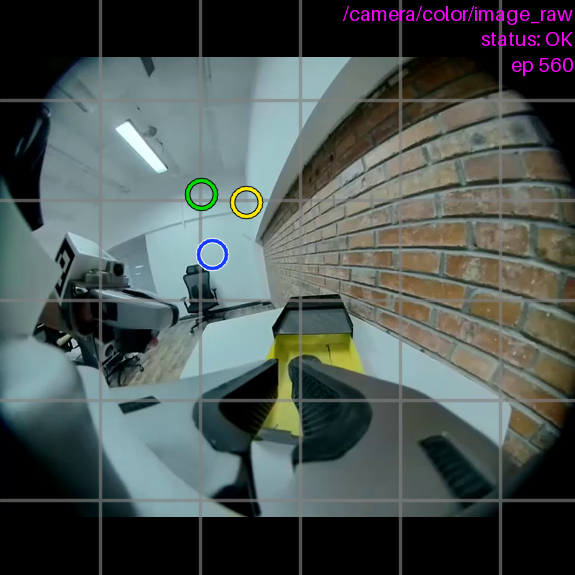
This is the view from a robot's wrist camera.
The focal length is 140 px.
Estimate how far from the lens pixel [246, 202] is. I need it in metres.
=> 2.42 m.
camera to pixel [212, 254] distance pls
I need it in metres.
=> 2.44 m.
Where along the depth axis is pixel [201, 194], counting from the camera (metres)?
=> 2.12 m.
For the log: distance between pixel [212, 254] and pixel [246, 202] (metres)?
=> 1.24 m.
